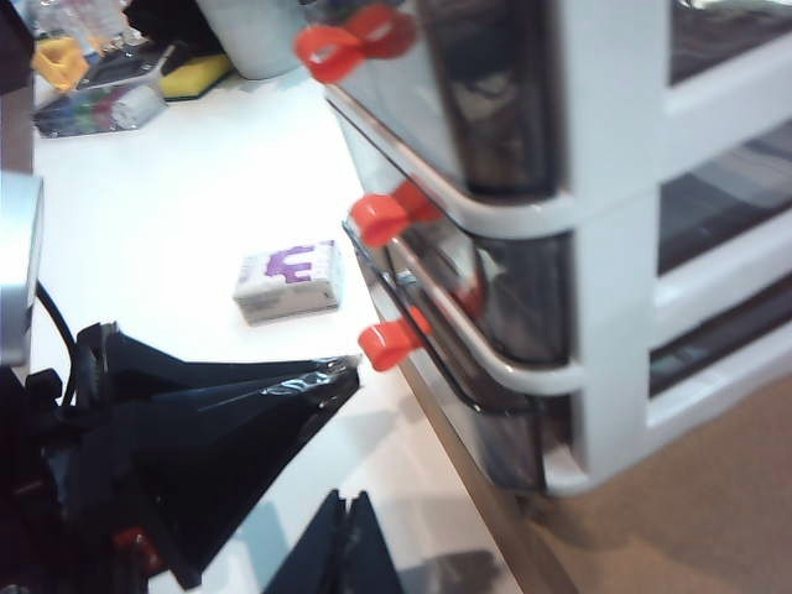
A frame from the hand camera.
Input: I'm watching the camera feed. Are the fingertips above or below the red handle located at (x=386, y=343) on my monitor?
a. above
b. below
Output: b
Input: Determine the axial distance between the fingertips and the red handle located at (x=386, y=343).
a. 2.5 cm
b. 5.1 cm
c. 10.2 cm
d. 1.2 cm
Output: c
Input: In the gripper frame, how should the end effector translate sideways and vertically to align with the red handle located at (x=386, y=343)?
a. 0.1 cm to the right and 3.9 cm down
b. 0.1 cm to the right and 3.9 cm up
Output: a
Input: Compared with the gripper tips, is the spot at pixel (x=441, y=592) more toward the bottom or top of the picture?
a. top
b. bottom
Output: b
